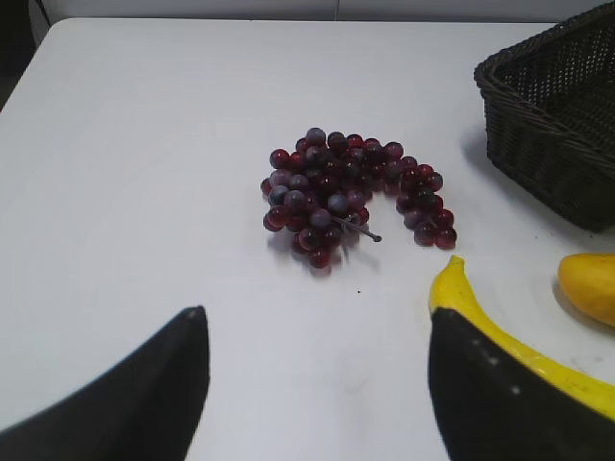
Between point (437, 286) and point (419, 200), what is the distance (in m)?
0.090

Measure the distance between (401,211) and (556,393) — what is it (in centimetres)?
37.1

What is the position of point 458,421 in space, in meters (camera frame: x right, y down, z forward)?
(0.031, 0.043, 0.099)

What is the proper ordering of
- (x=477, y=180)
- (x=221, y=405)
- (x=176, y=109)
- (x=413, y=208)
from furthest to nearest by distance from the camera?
(x=176, y=109)
(x=477, y=180)
(x=413, y=208)
(x=221, y=405)

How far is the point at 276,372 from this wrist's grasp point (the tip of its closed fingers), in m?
0.245

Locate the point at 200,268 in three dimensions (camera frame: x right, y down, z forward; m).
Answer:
(-0.094, 0.044, 0.405)

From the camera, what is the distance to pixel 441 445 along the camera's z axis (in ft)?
1.046

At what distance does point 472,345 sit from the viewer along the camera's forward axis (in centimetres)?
9.6

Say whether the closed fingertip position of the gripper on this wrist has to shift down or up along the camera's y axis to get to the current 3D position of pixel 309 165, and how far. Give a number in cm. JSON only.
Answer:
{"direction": "up", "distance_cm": 7.8}

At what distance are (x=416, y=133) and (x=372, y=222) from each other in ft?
0.462

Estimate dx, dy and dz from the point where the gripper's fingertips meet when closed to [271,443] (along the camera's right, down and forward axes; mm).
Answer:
(-28, 119, 198)

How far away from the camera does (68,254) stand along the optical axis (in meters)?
0.411

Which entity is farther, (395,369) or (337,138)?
(337,138)

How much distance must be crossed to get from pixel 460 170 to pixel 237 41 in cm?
34.7

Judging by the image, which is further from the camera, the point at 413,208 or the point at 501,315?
the point at 413,208

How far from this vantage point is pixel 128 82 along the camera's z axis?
572 mm

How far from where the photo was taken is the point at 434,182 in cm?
43.1

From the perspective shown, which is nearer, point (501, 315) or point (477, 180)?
point (501, 315)

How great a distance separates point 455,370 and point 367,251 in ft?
1.050

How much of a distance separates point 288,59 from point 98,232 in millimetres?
328

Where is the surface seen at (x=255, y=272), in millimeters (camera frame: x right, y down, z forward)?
(-47, 47, 404)

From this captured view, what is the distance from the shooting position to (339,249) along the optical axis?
1.379 ft

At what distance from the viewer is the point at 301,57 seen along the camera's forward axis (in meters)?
0.614

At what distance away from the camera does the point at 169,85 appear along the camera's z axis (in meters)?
0.569

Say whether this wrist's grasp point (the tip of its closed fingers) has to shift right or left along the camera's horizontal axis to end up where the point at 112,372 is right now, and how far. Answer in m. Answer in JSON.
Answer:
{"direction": "left", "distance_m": 0.038}

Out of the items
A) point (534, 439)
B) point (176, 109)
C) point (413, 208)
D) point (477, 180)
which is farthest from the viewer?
point (176, 109)

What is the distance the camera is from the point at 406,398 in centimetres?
33.8
